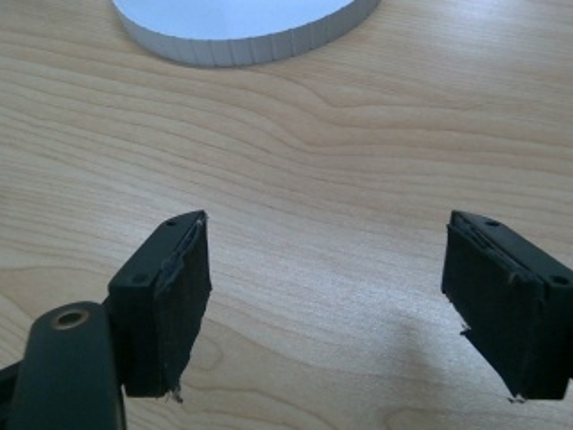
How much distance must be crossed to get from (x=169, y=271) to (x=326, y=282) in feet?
0.25

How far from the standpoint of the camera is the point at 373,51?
0.20m

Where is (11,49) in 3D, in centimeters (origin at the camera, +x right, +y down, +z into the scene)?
(-16.3, -9.8, 23.1)

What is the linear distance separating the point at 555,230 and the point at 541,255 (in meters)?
0.08

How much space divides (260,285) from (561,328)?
9.4 centimetres

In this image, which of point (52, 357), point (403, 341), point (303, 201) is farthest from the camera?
point (303, 201)

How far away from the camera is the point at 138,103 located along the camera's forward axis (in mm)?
196

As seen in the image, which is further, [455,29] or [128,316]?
[455,29]

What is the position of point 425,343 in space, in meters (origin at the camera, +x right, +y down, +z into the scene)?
(0.045, 0.041, 0.125)

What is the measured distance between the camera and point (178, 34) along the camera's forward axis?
0.647 ft

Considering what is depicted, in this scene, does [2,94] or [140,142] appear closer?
[140,142]

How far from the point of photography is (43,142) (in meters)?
0.19

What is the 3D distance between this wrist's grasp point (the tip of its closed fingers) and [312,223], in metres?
0.04

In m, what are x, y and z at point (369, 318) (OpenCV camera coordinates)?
(0.028, 0.035, 0.131)

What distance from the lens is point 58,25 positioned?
23.8 cm

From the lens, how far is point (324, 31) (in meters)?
0.20

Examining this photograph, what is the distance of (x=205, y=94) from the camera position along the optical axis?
0.635ft

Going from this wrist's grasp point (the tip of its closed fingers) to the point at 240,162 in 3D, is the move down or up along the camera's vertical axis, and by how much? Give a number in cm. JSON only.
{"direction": "up", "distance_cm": 2.9}

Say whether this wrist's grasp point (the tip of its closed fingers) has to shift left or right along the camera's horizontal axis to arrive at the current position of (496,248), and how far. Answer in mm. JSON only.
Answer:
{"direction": "right", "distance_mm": 32}

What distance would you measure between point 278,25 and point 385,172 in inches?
3.73

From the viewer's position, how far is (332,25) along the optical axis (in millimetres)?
198

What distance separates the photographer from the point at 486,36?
0.19 meters

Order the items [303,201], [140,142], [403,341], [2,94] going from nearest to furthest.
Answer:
[403,341] → [303,201] → [140,142] → [2,94]

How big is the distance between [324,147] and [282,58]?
0.06 m

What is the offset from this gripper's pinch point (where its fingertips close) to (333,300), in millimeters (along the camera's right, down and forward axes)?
(6, 23, 23)

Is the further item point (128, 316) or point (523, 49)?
point (523, 49)

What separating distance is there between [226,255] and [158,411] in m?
0.06
